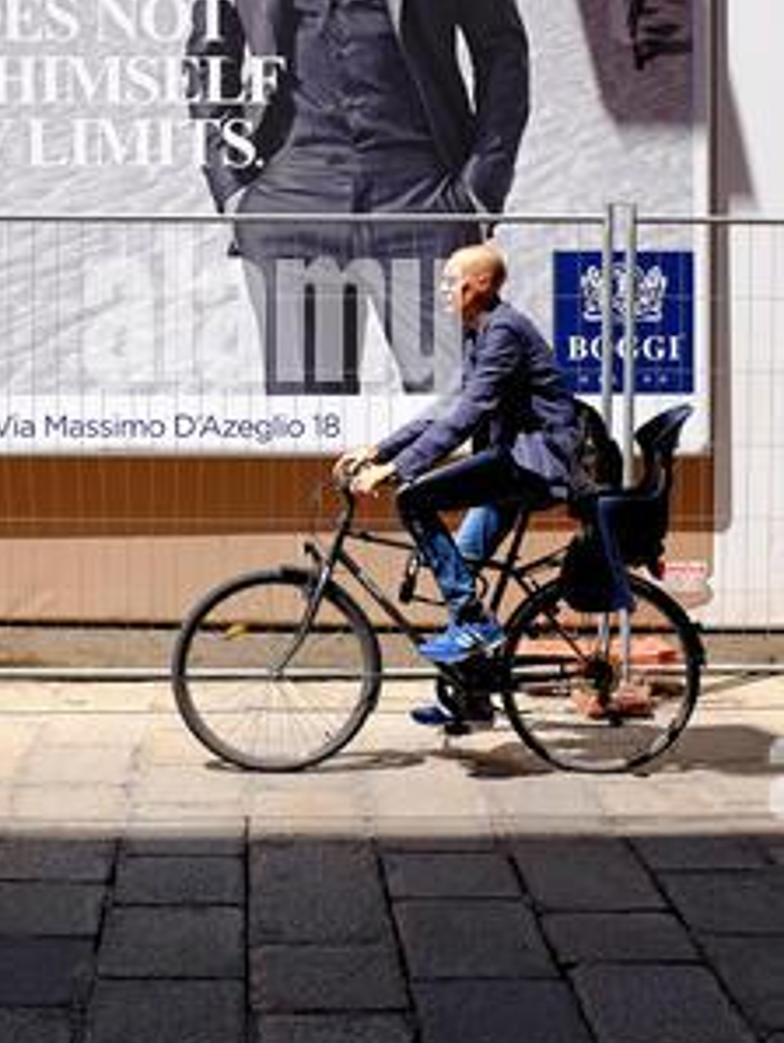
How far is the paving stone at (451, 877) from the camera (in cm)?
550.0
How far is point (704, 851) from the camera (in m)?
5.707
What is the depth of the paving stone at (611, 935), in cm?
495.7
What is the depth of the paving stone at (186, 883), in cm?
544.1
